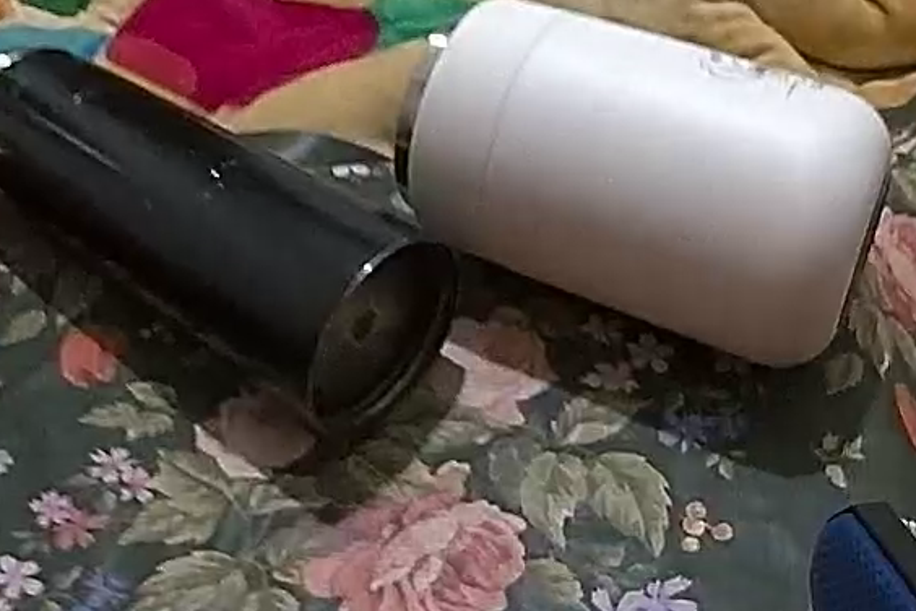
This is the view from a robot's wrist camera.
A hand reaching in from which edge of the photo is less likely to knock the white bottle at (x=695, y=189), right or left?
left

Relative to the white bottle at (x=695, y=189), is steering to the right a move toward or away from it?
toward

